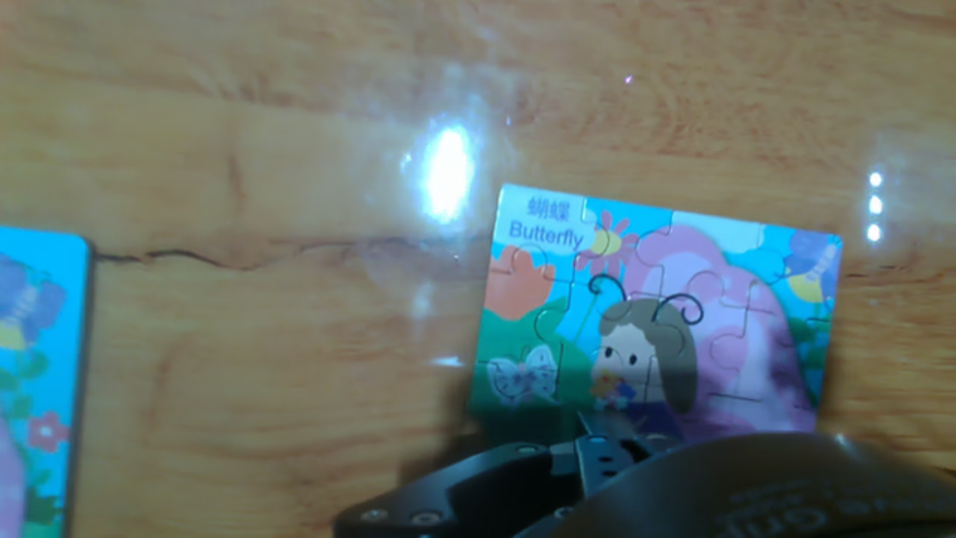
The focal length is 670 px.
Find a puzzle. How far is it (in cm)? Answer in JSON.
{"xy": [659, 313], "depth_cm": 22.8}
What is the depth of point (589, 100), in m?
0.23
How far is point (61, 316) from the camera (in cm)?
22.1
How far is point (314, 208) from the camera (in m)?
0.23
